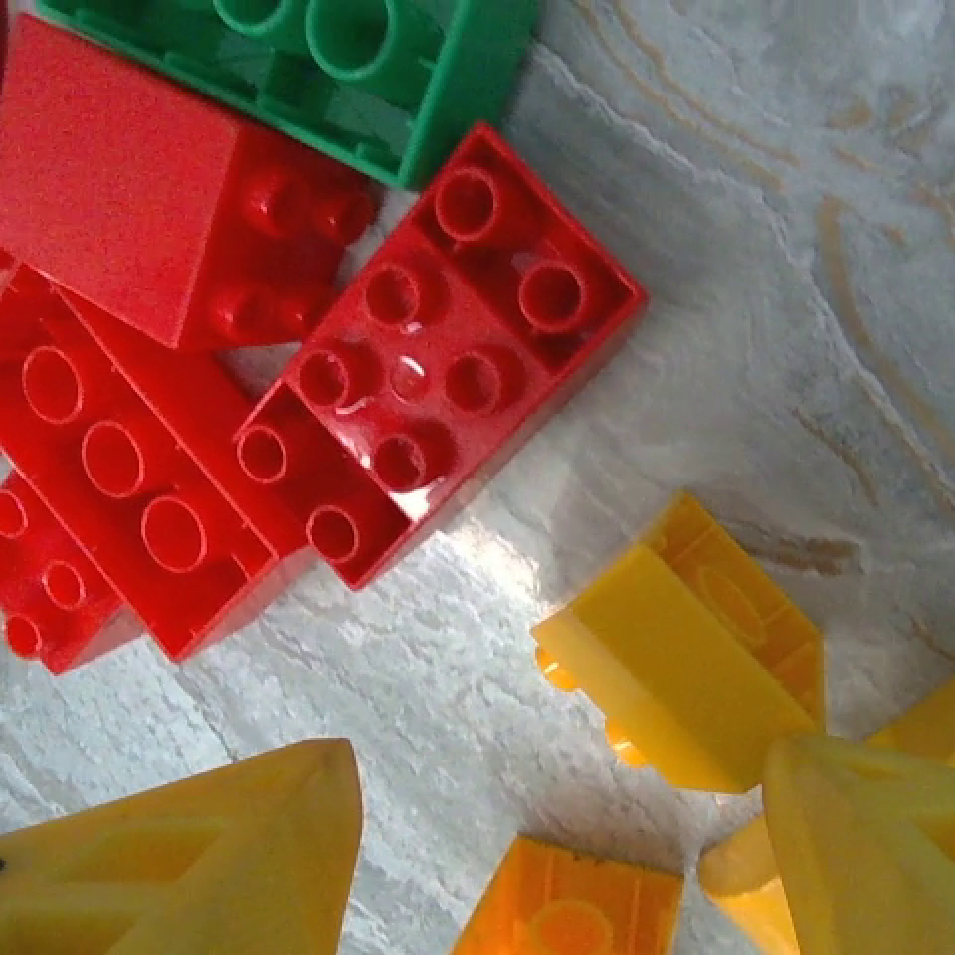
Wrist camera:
Looking at the image, are the gripper's fingertips to the left or to the right of the yellow lego at pixel (687, 659)?
Options: left | right
left
Moving the yellow lego at pixel (687, 659) toward the orange lego at pixel (568, 912): up or down, as seen in the picture?
Options: up | down
down
